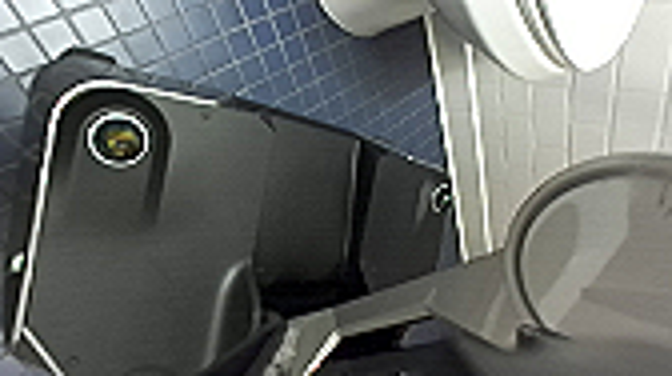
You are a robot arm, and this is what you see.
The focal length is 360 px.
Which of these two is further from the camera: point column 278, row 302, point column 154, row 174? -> Point column 278, row 302
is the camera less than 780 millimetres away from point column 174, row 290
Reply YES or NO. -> YES
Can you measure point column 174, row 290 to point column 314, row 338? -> 169 millimetres
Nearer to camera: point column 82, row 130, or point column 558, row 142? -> Point column 82, row 130
